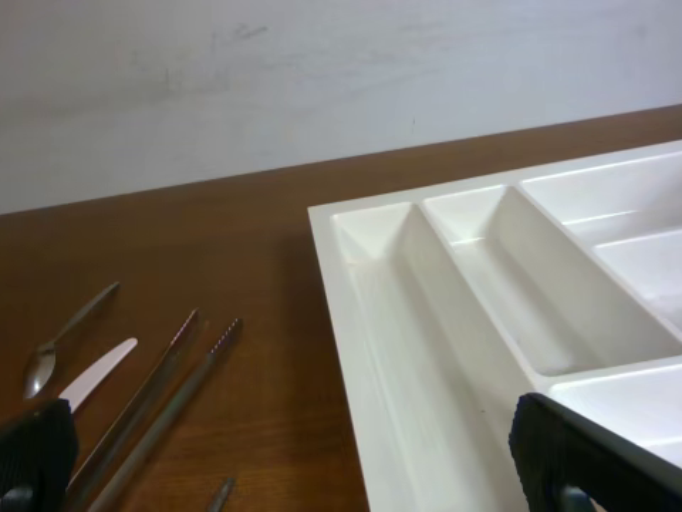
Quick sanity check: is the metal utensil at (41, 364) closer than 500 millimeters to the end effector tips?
yes

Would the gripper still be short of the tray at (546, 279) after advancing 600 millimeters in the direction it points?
no

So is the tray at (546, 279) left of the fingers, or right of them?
right

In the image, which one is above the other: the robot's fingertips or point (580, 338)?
point (580, 338)

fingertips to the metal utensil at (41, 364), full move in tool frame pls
200 millimeters left, 161 millimeters down, 214 millimeters forward

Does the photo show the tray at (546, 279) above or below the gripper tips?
above

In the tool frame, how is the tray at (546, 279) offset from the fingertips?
191 millimeters right, 98 millimeters down, 239 millimeters forward

